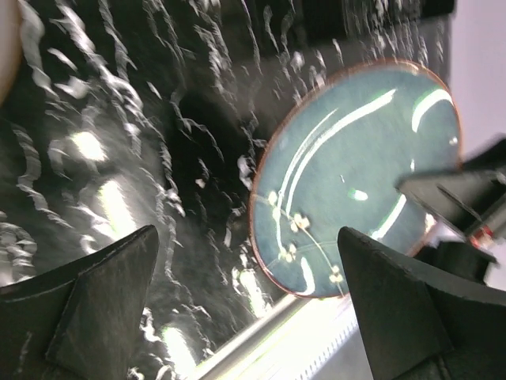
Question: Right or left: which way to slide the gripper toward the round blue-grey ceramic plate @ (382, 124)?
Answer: right

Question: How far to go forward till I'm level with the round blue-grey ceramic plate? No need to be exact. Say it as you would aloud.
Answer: one hundred twenty-one millimetres

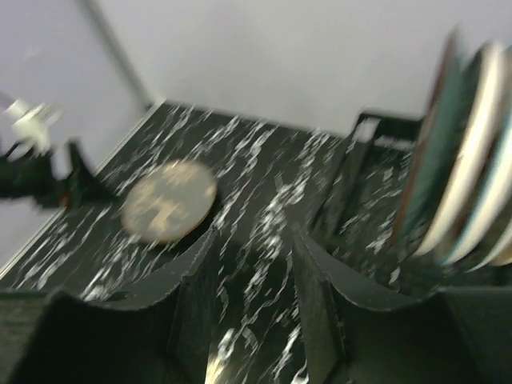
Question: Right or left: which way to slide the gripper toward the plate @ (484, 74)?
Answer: right

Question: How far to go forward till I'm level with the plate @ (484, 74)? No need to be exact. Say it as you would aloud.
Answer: one hundred twenty-six millimetres

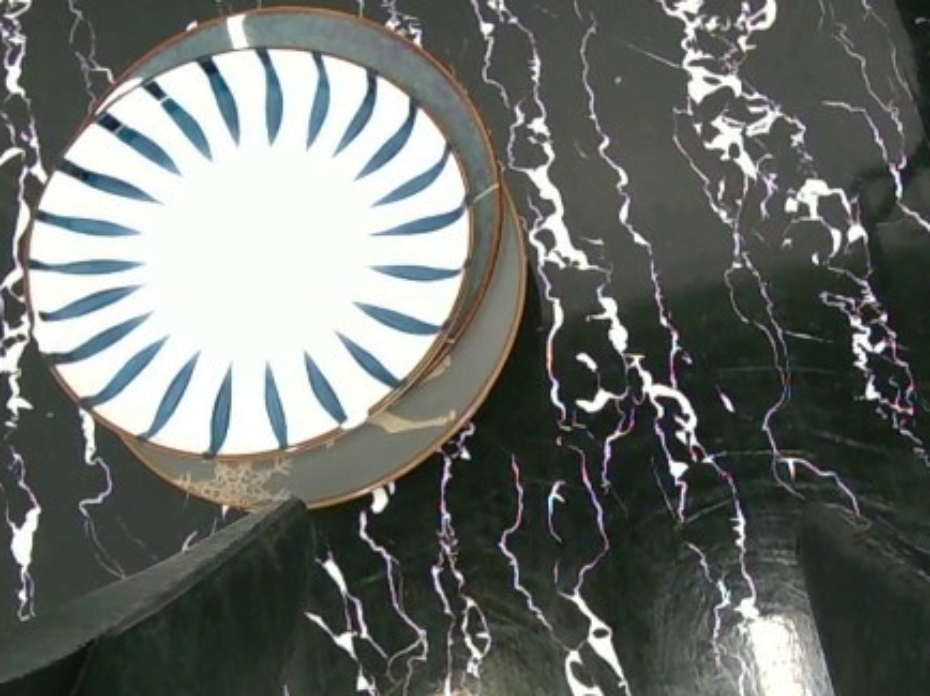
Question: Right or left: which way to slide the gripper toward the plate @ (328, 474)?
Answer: left

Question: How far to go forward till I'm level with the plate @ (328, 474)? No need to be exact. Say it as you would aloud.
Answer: one hundred thirty-nine millimetres

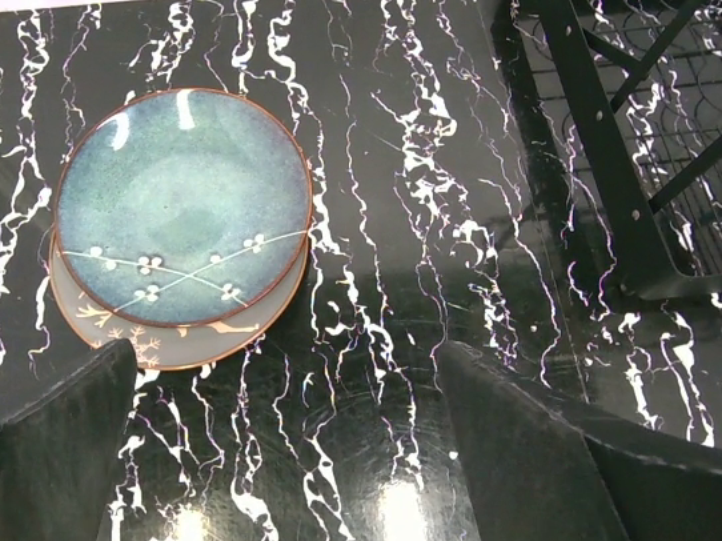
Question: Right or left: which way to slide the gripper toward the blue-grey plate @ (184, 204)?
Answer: left

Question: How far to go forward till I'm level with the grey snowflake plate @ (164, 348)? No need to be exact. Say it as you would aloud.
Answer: one hundred forty-three millimetres

